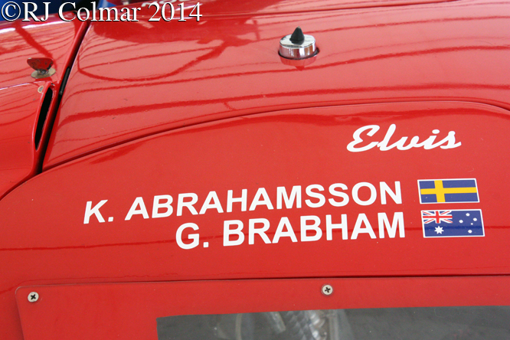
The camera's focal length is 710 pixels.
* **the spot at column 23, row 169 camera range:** 79 centimetres
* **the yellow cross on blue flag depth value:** 72 centimetres
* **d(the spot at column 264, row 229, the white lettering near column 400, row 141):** 17 centimetres
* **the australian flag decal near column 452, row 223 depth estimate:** 72 centimetres
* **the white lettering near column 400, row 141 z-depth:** 75 centimetres
